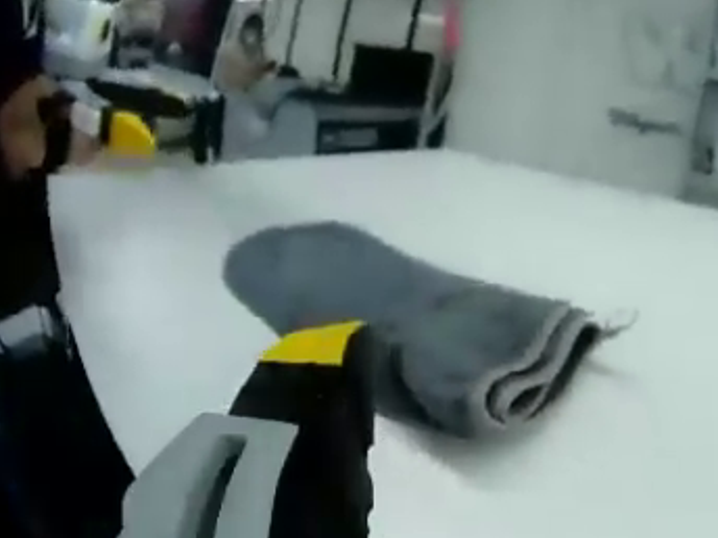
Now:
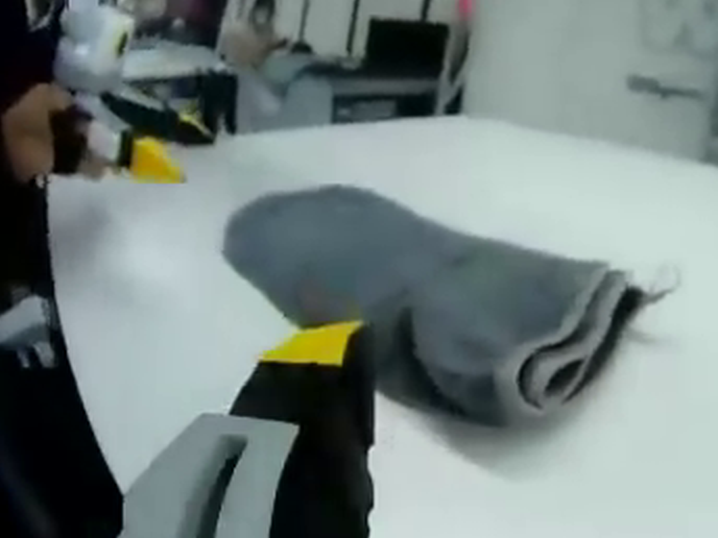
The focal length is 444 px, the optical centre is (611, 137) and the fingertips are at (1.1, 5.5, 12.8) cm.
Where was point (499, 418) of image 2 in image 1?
[469, 430]
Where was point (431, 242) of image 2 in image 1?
[412, 279]
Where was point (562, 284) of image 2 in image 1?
[526, 318]
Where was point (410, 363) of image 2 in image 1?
[397, 385]
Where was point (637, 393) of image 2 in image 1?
[597, 416]
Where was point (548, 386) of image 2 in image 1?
[511, 405]
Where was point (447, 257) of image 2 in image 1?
[427, 292]
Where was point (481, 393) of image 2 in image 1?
[455, 409]
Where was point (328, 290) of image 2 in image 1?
[323, 315]
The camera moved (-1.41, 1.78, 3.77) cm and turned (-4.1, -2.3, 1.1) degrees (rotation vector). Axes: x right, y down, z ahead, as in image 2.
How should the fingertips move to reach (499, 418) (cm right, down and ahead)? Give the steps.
Same point in image 1: (469, 430)
Lens distortion: too large to triangulate
Depth ≈ 18.1 cm
Right of the camera ≈ -5.5 cm
Down from the camera ≈ 13.8 cm
Offset = (right, down, depth) − fingertips = (-5.5, 13.8, 18.1) − (1.1, 5.5, 12.8) = (-6.6, 8.3, 5.3) cm
Would closing now pinch that exact spot? no
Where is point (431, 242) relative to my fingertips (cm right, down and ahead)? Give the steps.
Same point in image 1: (412, 279)
Lens distortion: too large to triangulate
Depth ≈ 33.5 cm
Right of the camera ≈ -14.8 cm
Down from the camera ≈ 8.7 cm
Offset = (right, down, depth) − fingertips = (-14.8, 8.7, 33.5) − (1.1, 5.5, 12.8) = (-15.9, 3.2, 20.7) cm
Would closing now pinch that exact spot? no
